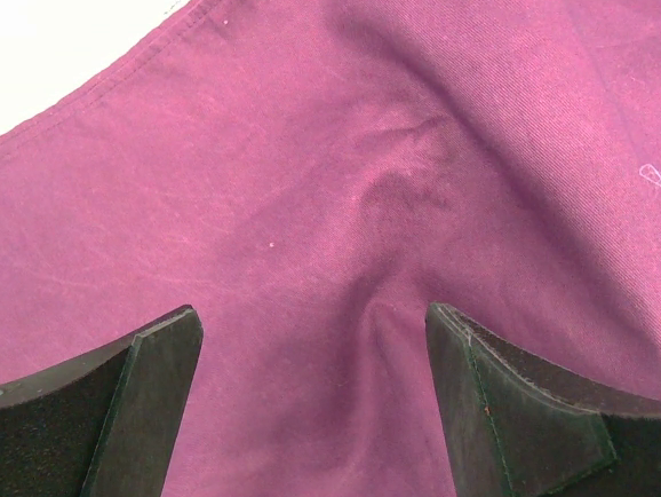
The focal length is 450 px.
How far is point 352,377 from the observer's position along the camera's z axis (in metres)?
0.212

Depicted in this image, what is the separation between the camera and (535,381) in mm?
80

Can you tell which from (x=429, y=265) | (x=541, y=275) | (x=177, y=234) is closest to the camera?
(x=541, y=275)

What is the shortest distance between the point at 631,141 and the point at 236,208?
170 mm

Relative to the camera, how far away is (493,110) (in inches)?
6.40

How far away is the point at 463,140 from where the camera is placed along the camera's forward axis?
0.190 metres

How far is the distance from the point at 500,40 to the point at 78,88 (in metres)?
0.215

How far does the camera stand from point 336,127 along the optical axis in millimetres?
218

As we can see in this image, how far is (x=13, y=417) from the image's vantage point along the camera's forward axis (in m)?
0.062

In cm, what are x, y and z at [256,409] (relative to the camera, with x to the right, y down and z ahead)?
(-3.6, 7.8, 21.6)

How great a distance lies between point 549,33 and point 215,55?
0.157 m

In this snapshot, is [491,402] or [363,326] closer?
[491,402]

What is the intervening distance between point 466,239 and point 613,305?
67 mm

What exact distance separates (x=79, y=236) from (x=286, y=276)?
0.116m

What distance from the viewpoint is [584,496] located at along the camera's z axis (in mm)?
61

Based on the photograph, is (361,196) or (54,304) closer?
(361,196)

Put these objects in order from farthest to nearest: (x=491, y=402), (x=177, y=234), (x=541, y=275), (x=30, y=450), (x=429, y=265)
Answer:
(x=177, y=234) > (x=429, y=265) > (x=541, y=275) > (x=491, y=402) > (x=30, y=450)

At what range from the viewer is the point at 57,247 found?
240mm

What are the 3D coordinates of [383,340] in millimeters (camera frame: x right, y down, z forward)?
(26, 45, 217)

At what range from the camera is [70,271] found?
0.238 m

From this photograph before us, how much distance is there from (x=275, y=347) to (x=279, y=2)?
0.171 meters

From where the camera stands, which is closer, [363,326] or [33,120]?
[363,326]

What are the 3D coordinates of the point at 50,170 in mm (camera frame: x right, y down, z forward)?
(-151, -42, 242)
